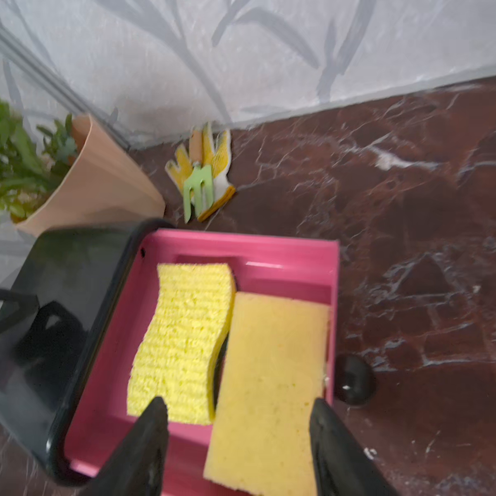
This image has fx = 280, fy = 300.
To line up with the flat paler sponge at x=272, y=377, the gripper must shift right.
To be level with the flat paler sponge at x=272, y=377, the gripper must still advance 7.2 cm.
I need to move sideways to line up with the wavy bright yellow sponge at x=187, y=335, and the move is 3.8 cm left.
